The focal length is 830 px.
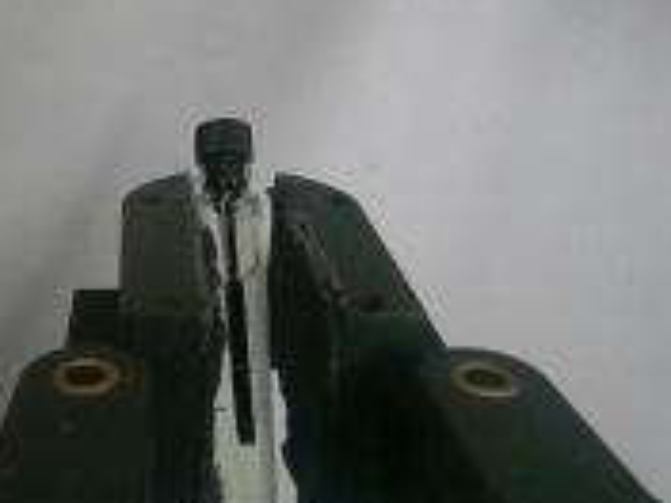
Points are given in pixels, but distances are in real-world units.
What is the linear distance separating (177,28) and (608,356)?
0.394 ft

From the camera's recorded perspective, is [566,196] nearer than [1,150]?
No

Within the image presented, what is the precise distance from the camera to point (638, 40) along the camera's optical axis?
0.237 meters

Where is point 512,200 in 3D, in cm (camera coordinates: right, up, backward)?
(3.9, 1.2, -20.3)

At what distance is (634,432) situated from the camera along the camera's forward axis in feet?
0.619

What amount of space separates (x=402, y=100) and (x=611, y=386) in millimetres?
77

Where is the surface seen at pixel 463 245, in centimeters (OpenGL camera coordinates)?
(2.7, 0.2, -19.3)

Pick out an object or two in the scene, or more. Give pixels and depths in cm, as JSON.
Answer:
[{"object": "black cap", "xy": [223, 142], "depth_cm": 9.6}]

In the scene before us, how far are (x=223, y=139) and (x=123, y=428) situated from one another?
4.4 cm

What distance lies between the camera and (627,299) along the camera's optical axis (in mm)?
202

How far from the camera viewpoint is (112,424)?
0.062 meters

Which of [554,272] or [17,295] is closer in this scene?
[17,295]

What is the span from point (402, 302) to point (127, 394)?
27mm

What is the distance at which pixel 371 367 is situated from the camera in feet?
0.252

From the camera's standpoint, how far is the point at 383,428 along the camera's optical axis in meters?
0.078

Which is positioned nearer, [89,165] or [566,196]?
[89,165]

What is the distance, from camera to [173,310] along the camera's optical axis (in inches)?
2.99

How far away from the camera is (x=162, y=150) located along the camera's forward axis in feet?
0.583
